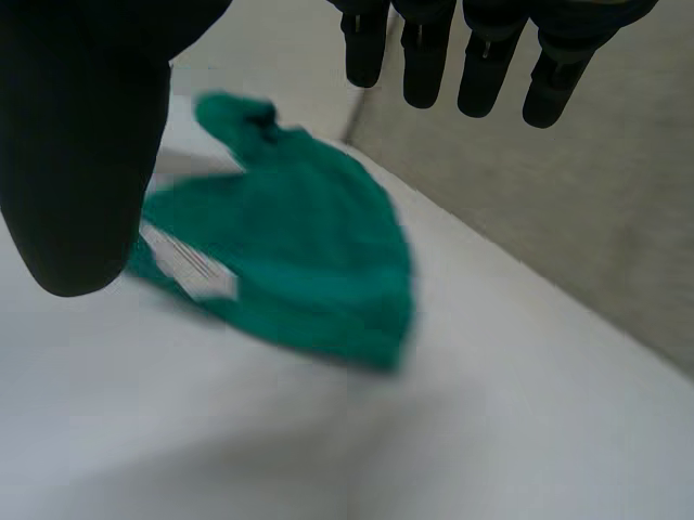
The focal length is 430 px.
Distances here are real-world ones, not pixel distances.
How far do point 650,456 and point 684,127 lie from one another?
433mm

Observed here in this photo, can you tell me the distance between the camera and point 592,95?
0.61m

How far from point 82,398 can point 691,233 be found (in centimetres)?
65.7

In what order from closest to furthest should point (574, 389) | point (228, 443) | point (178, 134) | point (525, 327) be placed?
point (228, 443), point (574, 389), point (525, 327), point (178, 134)

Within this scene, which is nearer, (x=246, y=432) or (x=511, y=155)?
(x=246, y=432)

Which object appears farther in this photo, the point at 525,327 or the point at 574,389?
the point at 525,327

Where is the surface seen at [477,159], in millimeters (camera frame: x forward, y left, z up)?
(743, -234, 169)

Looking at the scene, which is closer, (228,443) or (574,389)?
(228,443)

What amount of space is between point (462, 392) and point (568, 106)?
53.5cm

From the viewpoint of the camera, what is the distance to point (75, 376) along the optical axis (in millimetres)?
190

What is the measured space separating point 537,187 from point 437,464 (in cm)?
55.5

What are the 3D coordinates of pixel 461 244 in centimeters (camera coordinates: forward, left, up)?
(62.0, -17.1, 1.8)

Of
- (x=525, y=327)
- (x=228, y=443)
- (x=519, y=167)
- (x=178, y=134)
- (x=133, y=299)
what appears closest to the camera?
(x=228, y=443)

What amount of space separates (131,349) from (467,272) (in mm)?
400

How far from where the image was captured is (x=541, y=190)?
665mm

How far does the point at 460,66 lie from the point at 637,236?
41.4 cm

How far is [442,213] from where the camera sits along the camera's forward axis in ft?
2.46

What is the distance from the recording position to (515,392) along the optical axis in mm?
321

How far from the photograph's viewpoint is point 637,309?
22.56 inches

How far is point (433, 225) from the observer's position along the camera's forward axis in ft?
2.13

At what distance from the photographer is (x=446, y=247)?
1.884 feet

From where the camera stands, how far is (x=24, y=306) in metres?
0.21

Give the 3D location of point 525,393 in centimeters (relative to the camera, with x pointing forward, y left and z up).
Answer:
(32.4, -13.9, -10.5)
